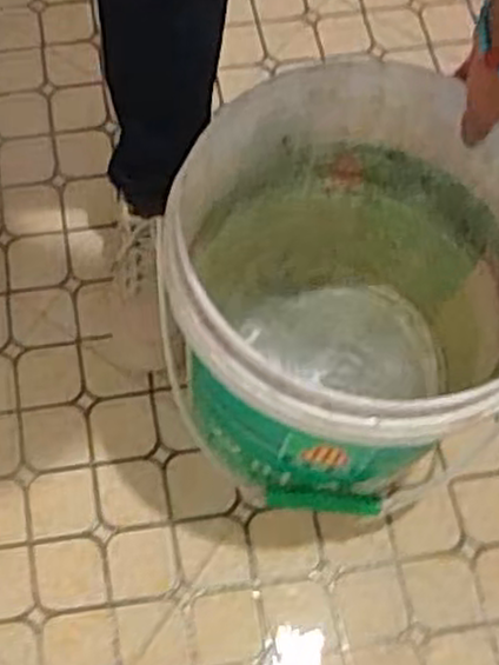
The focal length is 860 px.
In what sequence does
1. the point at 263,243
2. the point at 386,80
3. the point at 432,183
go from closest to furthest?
the point at 386,80, the point at 432,183, the point at 263,243

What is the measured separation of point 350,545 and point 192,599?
0.536 feet

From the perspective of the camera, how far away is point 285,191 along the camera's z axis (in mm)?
804

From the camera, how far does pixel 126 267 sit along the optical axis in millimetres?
887

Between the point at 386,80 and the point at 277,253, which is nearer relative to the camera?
the point at 386,80

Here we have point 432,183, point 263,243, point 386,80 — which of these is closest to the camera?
point 386,80

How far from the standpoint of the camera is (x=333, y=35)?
1.16 metres

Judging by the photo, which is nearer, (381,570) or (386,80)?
(386,80)

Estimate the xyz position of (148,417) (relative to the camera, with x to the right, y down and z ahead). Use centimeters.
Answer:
(-10.6, 8.9, 89.2)

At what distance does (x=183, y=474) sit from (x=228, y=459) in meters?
0.09

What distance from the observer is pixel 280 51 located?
113.4 cm

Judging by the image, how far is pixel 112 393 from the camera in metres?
0.90

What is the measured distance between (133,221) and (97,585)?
36.3 cm

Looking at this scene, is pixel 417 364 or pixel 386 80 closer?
pixel 386 80

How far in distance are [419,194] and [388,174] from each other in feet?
0.11

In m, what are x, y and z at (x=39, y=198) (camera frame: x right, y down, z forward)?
(-0.247, -0.157, 0.997)

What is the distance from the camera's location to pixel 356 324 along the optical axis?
90.5 cm

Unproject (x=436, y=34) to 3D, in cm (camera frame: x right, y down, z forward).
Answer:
(23.8, -38.5, 115.9)

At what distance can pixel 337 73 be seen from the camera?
0.69 meters

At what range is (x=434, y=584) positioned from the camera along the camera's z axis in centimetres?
84.8

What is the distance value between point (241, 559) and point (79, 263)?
1.230ft

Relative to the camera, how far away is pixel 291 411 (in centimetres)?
58.6

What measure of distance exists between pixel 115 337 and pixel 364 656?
15.59 inches
